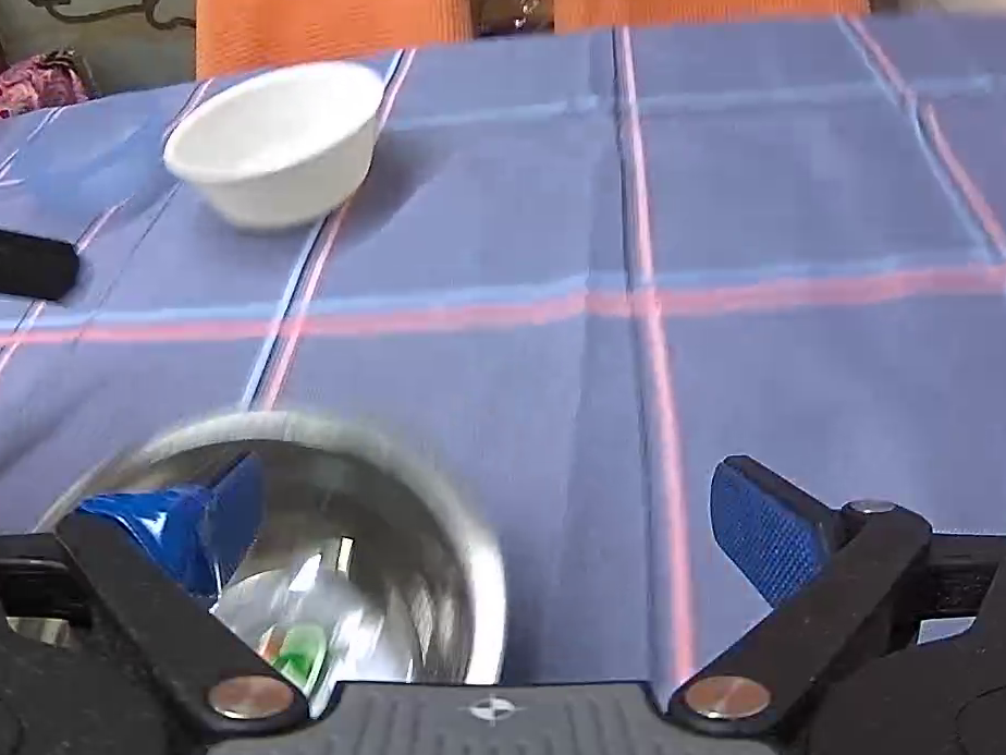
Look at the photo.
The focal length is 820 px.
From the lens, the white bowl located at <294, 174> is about 37 centimeters away.
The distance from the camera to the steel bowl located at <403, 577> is 21 centimeters.
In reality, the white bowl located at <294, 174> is 10 centimeters wide.
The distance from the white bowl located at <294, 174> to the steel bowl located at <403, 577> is 22 centimeters.
